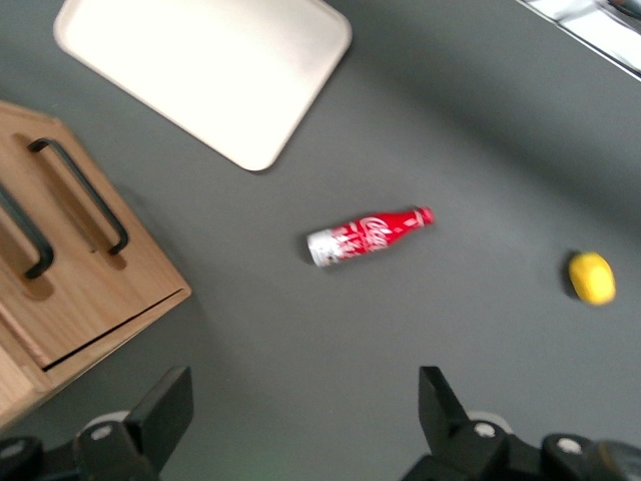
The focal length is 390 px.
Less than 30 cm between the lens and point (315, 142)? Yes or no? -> No
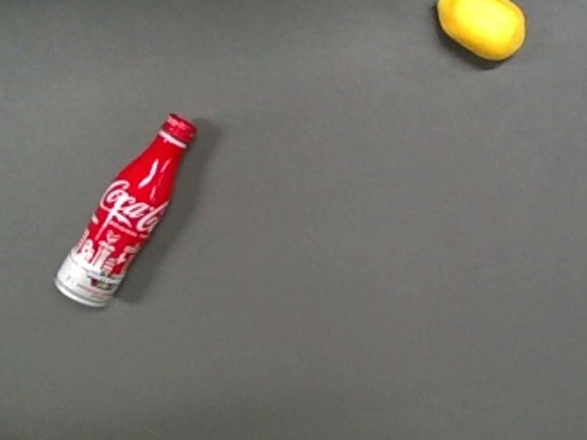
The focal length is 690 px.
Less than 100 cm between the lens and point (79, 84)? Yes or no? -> Yes
